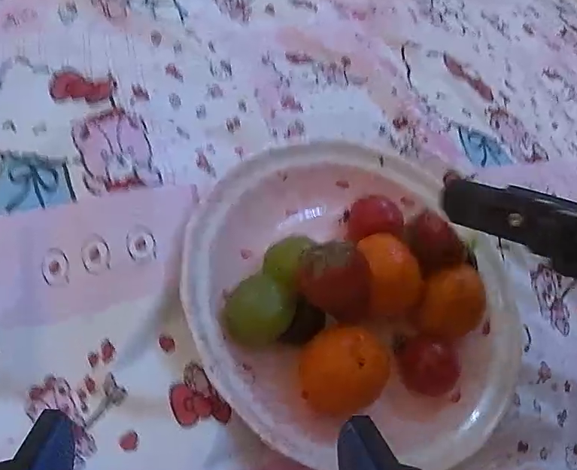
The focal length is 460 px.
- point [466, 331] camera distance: 244mm
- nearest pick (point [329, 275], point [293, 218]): Point [329, 275]
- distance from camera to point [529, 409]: 240mm
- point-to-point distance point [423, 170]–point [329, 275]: 124mm
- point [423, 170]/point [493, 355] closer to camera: Point [493, 355]
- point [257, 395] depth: 200mm
